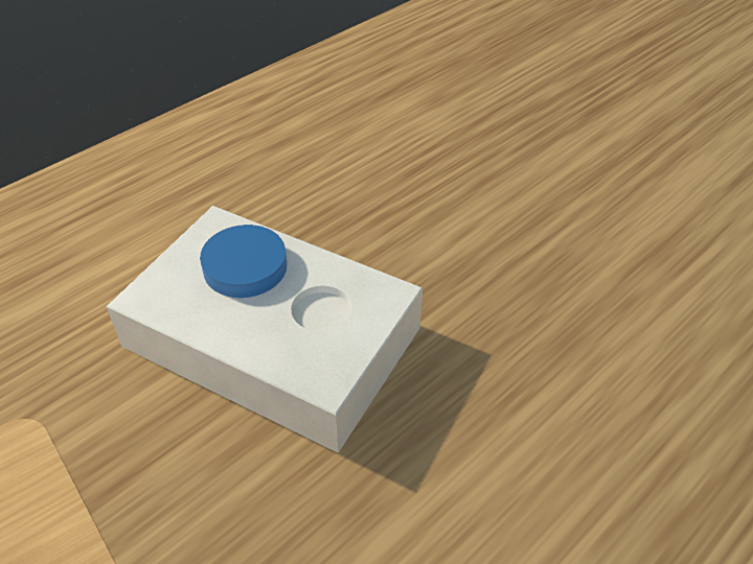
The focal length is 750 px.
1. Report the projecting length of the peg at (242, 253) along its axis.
around 7 mm
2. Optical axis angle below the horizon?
around 47°
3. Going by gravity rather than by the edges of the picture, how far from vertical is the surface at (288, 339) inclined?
around 90°
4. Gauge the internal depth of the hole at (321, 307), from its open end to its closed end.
around 4 mm
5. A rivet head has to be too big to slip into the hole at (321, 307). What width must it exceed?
around 21 mm
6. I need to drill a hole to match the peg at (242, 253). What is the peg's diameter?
around 31 mm
